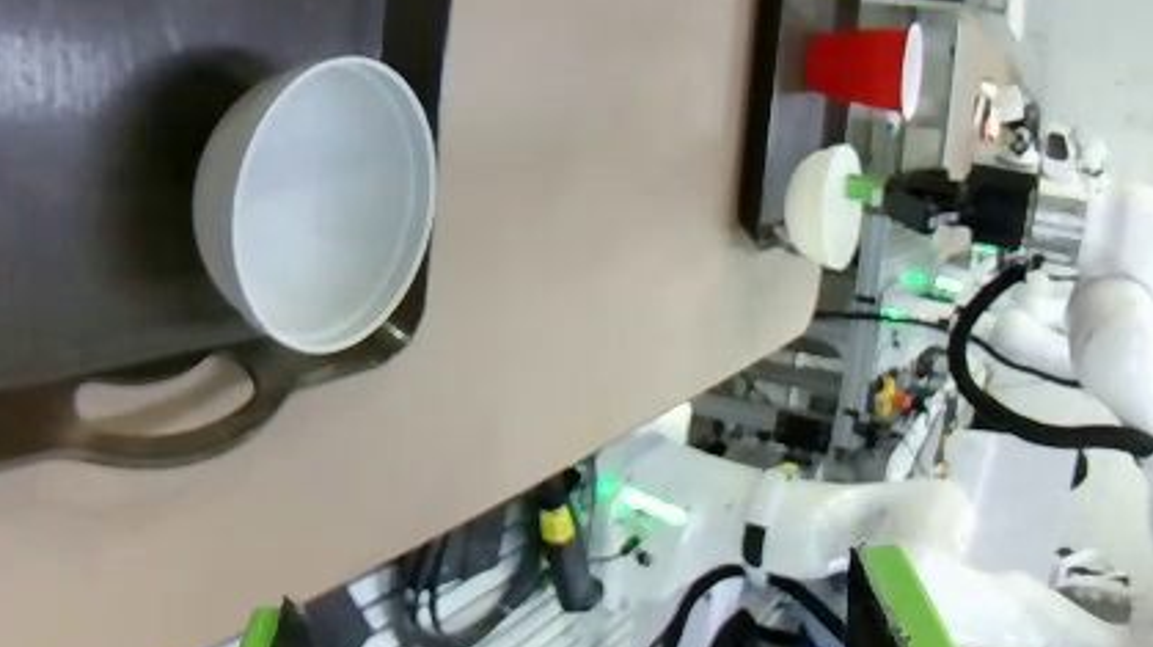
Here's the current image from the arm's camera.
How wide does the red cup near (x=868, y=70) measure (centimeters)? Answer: 7.3 cm
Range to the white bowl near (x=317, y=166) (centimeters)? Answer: 40.8 cm
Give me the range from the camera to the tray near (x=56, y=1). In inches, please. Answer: 12.0 in
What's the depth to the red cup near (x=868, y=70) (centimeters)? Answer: 96.6 cm
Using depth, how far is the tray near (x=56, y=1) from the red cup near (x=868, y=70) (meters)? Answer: 0.828 m
